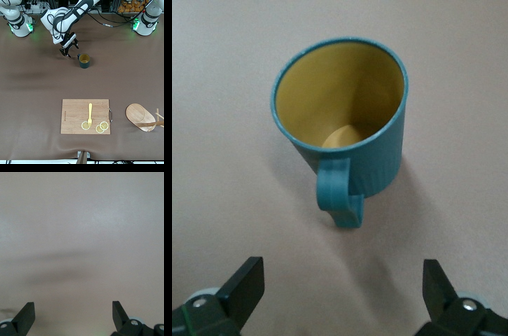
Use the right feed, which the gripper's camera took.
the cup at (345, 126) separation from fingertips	13.7 cm.
